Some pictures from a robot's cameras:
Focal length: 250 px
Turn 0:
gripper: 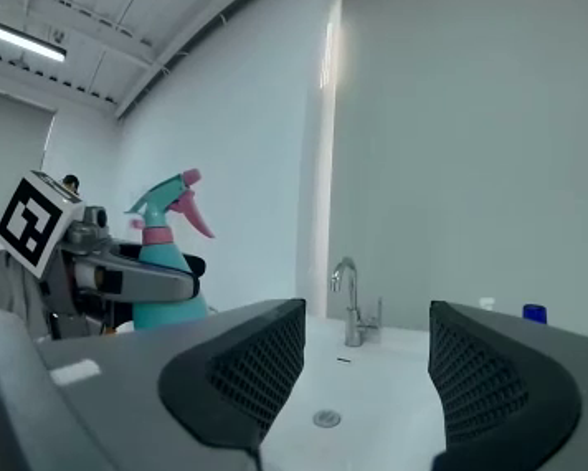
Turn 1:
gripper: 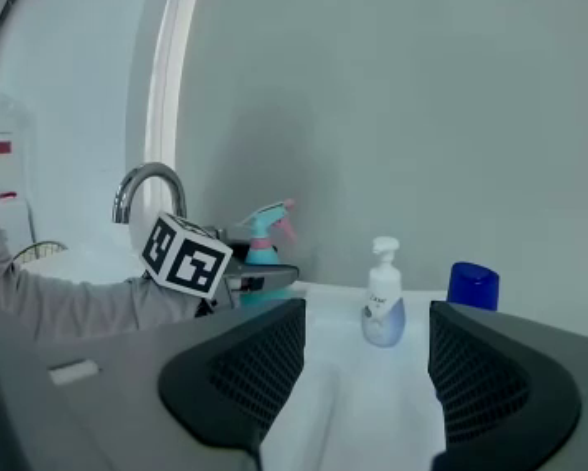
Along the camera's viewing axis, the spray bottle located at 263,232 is 38.4 cm out.
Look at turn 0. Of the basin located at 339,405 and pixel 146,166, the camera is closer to the basin located at 339,405.
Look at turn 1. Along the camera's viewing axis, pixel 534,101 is 31.7 cm out.
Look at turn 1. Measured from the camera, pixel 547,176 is 34.8 cm away.
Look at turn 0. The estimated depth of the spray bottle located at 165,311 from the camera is 23.3 cm.
